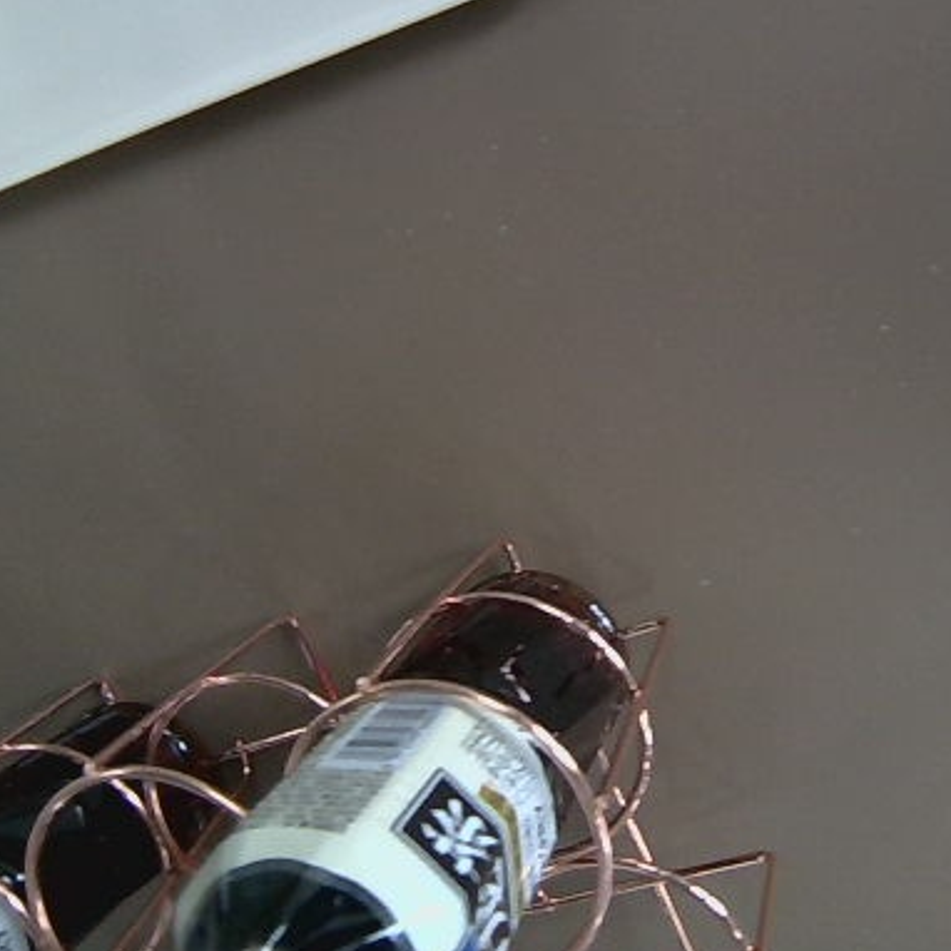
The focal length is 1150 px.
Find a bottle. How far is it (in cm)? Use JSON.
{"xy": [387, 867], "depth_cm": 22.2}
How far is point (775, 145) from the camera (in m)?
0.346
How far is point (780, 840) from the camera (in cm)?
40.5
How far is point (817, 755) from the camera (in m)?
0.394
